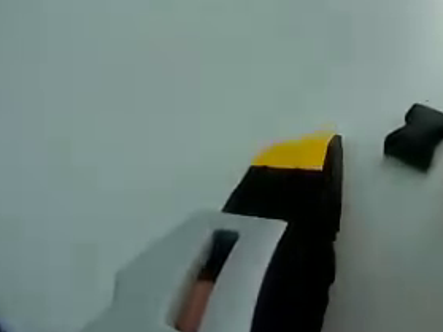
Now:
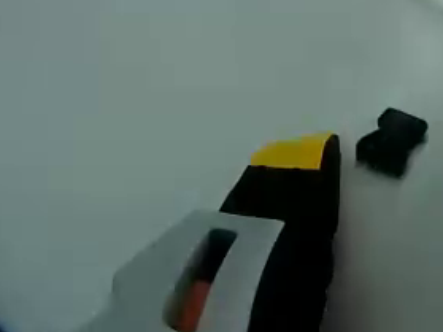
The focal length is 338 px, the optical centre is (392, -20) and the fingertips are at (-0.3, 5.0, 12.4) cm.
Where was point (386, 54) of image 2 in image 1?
[409, 52]
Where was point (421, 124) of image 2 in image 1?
out of view
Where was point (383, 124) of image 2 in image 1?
[410, 120]
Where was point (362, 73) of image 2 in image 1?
[381, 72]
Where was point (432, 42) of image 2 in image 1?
out of view
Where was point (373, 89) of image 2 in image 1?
[395, 87]
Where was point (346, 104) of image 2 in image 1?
[368, 102]
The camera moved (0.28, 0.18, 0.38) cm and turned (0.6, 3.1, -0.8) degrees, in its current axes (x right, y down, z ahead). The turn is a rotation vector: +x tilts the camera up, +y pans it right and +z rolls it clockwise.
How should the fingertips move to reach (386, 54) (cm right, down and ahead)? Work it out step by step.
In image 1: (409, 52)
Lens distortion: small
With the camera's turn undone = (409, 52) rotated by (-0.6, -3.1, 0.8) degrees = (390, 56)
Parallax in x = 390 − 386 = 4 px, too small to triangulate
Depth by eye ≈ 19.1 cm
Right of the camera = (x − centre x) × depth ÷ focal length = (386 − 392) × 19.1 ÷ 338 = -0.3 cm
Down from the camera = (y − centre y) × depth ÷ focal length = (54 − (-20)) × 19.1 ÷ 338 = 4.2 cm
Offset = (right, down, depth) − fingertips = (-0.3, 4.2, 19.1) − (-0.3, 5.0, 12.4) = (0.0, -0.8, 6.7) cm
Between the fingers? no
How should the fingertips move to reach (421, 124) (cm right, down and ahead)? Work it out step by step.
In image 1: out of view, so can't triangulate
Depth by eye ≈ 13.3 cm
Right of the camera ≈ 1.2 cm
Down from the camera ≈ 6.1 cm
Offset = (right, down, depth) − fingertips = (1.2, 6.1, 13.3) − (-0.3, 5.0, 12.4) = (1.5, 1.1, 0.9) cm
Between the fingers? maybe
